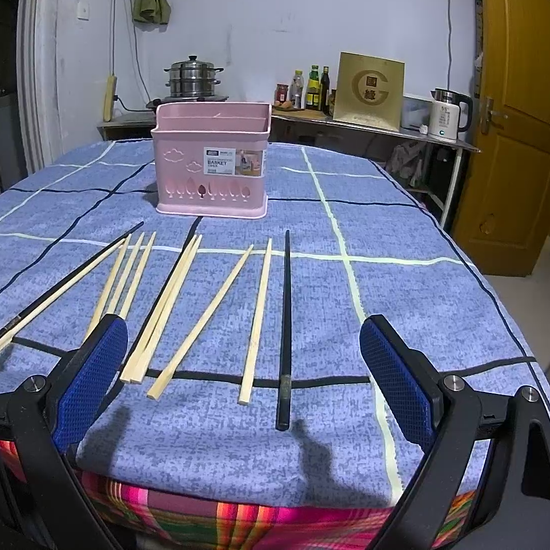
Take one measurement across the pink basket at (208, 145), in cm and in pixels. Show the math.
Actual size ≈ 13.7 cm
Opposite edges: (154, 156), (264, 161)
Size in the image = sqrt((264 - 154)^2 + (161 - 156)^2) = 110 px
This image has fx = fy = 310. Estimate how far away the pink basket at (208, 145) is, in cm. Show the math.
Depth = focal length * actual size / size in the image = 310 * 13.7 / 110 = 38.6 cm
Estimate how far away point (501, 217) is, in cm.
125.0
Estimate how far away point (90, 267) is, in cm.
28.6
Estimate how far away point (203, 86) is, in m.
1.407
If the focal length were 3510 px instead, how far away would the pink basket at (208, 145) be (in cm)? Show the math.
Depth = focal length * actual size / size in the image = 3510 * 13.7 / 110 = 437.2 cm
